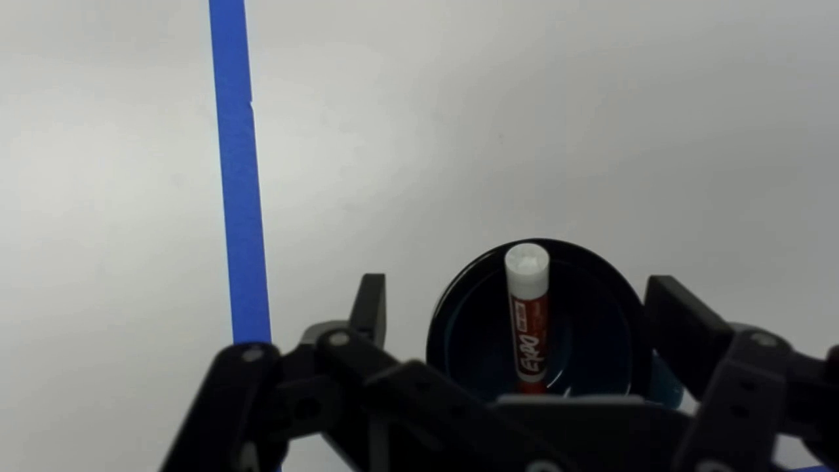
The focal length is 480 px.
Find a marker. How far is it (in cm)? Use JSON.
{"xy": [527, 314], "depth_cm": 22.1}
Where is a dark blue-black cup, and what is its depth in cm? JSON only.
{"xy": [594, 259], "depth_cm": 22.3}
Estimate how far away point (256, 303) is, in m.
0.304
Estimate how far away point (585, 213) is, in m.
0.314
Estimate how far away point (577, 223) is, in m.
0.314
